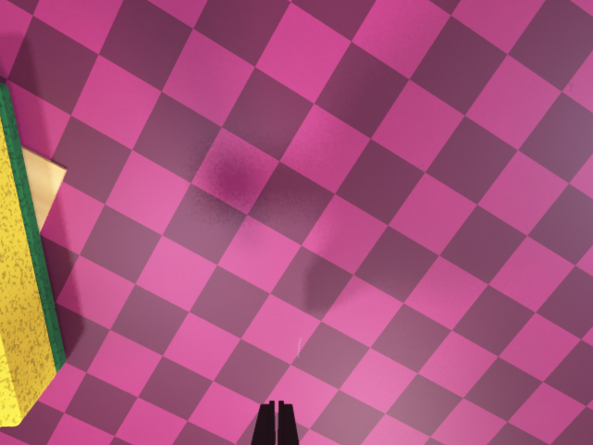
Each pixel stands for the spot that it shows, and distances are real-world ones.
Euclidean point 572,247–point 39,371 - 6.4 inches.
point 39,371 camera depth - 5.7 inches.
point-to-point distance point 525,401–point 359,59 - 5.0 inches.
